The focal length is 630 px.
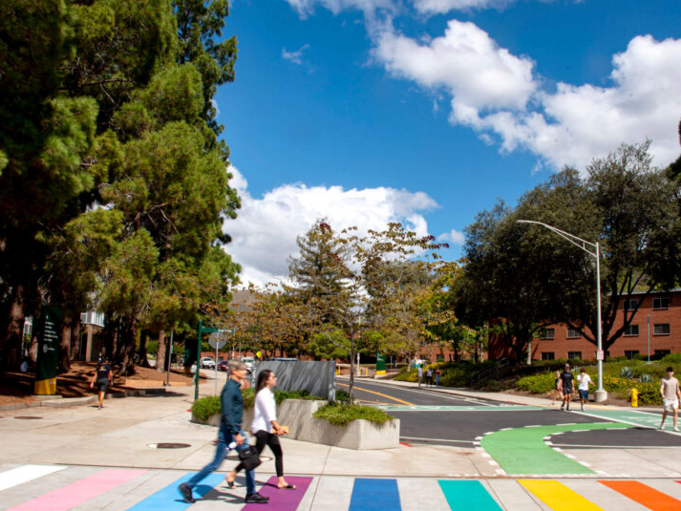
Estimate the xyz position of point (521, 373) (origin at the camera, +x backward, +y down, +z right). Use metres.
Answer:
(-39.96, 7.68, 11.77)

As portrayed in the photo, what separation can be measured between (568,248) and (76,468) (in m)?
28.7

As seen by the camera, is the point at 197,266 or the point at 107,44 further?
the point at 197,266

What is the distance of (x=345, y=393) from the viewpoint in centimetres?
1761

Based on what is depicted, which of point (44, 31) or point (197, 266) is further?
point (197, 266)

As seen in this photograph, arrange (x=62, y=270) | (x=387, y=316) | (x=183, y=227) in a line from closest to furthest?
(x=387, y=316) < (x=62, y=270) < (x=183, y=227)

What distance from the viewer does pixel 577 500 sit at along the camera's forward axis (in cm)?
804

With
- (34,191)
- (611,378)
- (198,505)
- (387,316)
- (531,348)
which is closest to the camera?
(198,505)

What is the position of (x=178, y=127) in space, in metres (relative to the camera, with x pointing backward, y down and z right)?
(-23.22, -4.61, -5.83)

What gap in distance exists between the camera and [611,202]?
3489cm

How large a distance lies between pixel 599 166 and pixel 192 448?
31.0 m

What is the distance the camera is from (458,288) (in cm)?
4199

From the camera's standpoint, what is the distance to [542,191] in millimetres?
38007

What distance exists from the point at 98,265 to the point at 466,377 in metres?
31.8

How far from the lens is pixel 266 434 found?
8.17 m

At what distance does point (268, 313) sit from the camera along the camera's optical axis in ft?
57.8

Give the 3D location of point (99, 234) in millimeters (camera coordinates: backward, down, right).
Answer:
(-19792, -633, -7349)

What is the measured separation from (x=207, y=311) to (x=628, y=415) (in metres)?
16.5

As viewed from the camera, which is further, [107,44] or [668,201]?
[668,201]

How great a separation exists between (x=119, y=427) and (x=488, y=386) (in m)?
30.0

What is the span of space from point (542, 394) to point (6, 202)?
2650 cm

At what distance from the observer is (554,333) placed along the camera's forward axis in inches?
2519

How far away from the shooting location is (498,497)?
8.22 metres
